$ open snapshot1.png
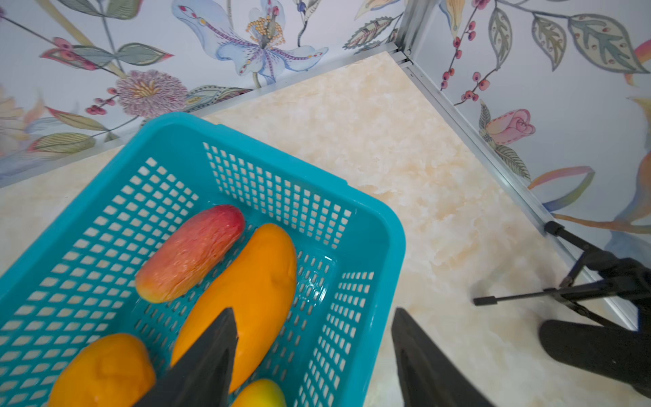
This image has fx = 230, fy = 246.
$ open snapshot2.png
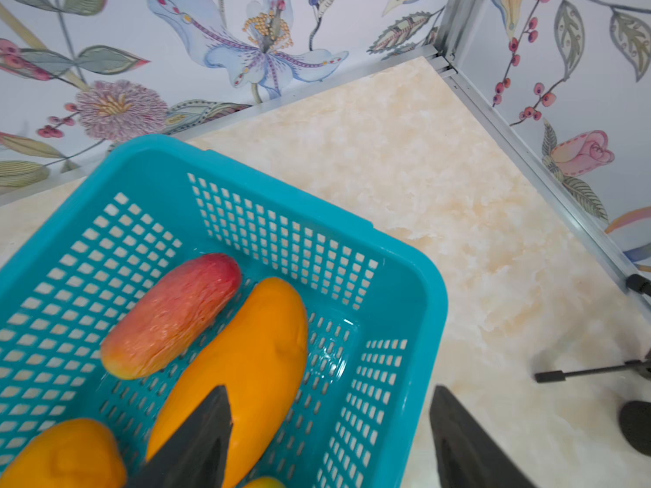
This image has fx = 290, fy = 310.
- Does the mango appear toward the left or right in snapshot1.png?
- Left.
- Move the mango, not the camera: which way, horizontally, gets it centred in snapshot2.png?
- Right.
